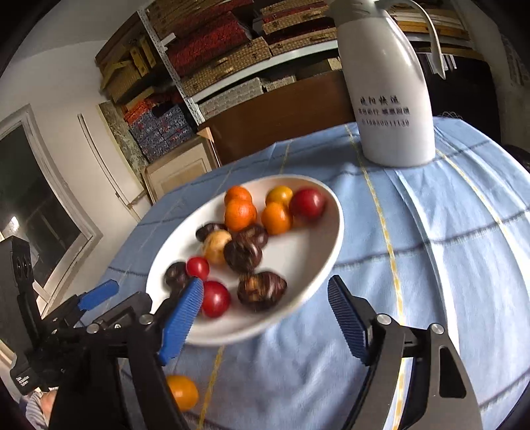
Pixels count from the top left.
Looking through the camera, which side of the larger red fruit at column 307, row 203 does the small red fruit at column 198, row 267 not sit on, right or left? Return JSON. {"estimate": "right"}
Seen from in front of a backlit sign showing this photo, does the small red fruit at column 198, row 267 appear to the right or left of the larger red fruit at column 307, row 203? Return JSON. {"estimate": "left"}
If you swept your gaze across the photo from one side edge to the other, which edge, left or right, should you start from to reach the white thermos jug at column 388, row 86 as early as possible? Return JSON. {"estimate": "right"}
